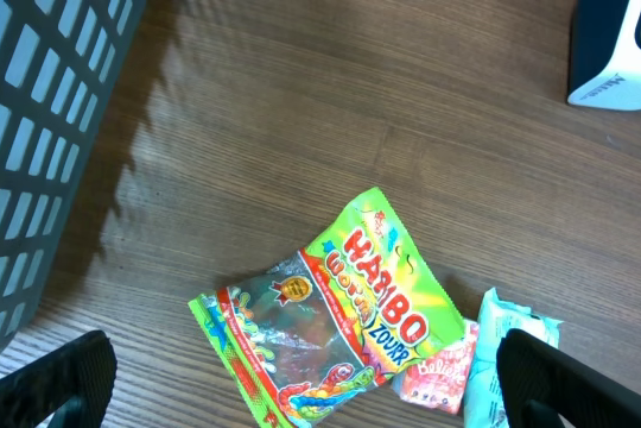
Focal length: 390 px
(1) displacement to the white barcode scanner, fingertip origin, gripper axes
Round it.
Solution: Travel 26 cm to the right, 4 cm up and 26 cm forward.
